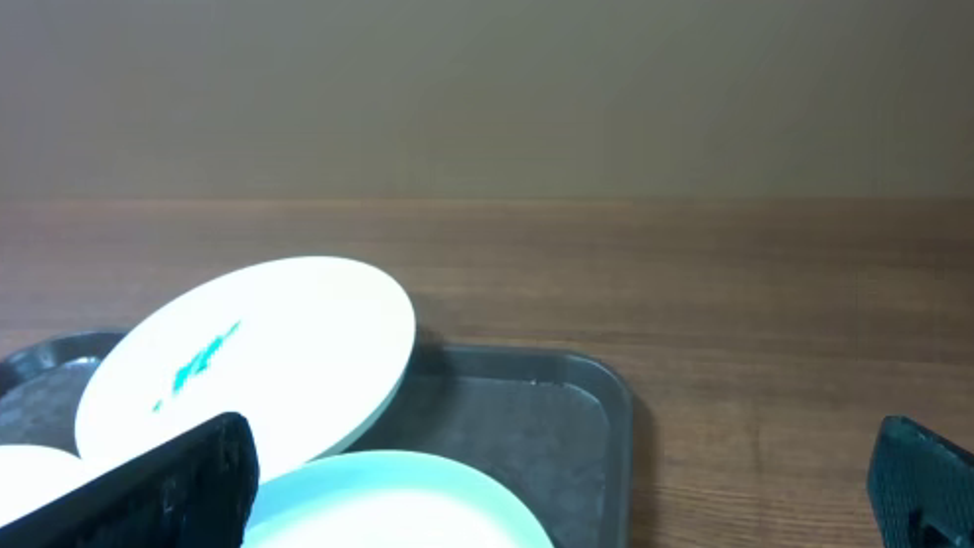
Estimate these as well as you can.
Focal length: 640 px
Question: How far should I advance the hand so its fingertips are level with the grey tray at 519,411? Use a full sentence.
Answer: Moving straight along its axis, the tool tip reaches the level of the grey tray after 21.3 cm.

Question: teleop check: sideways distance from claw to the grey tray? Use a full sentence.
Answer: Measured sideways from the fingers, the position of the grey tray is 2.7 cm to the left.

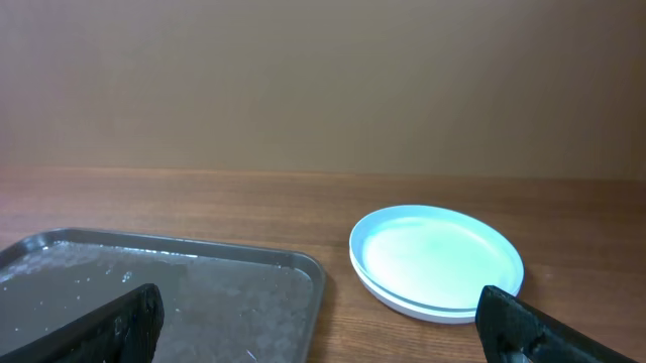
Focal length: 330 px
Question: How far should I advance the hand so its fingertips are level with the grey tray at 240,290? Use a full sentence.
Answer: Moving straight along its axis, the tool tip reaches the level of the grey tray after 19.9 cm.

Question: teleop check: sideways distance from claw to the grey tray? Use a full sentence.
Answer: Measured sideways from the fingers, the position of the grey tray is 8.7 cm to the left.

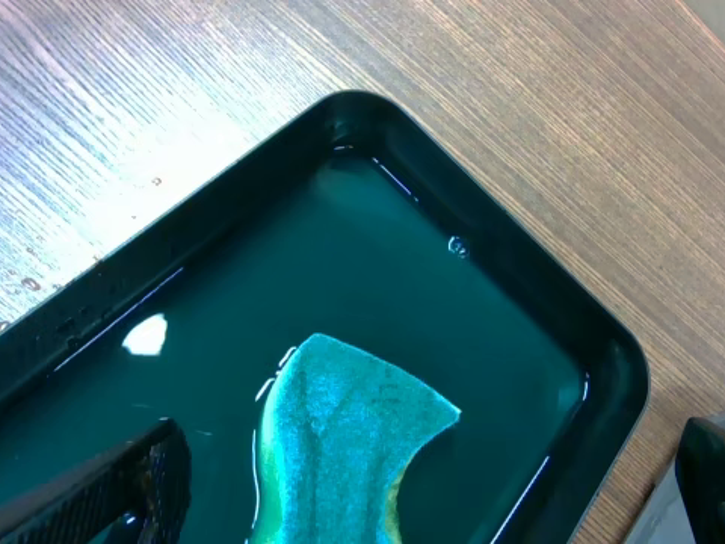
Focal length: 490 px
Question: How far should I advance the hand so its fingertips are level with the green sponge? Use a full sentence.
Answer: Moving straight along its axis, the tool tip reaches the level of the green sponge after 6.4 cm.

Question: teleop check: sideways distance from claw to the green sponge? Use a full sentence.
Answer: Measured sideways from the fingers, the position of the green sponge is 2.8 cm to the left.

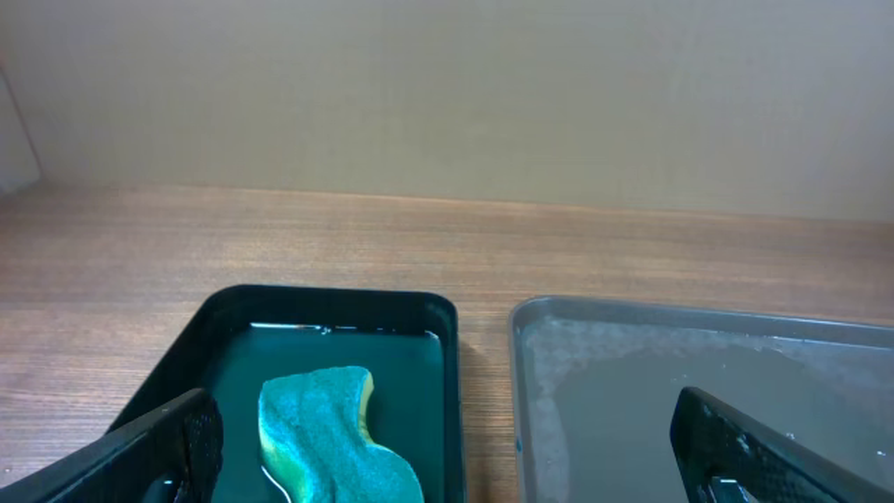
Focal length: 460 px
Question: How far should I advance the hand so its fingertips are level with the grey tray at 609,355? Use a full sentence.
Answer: Moving straight along its axis, the tool tip reaches the level of the grey tray at 609,355 after 22.0 cm.

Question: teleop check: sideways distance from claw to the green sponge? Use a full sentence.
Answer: Measured sideways from the fingers, the position of the green sponge is 6.2 cm to the left.

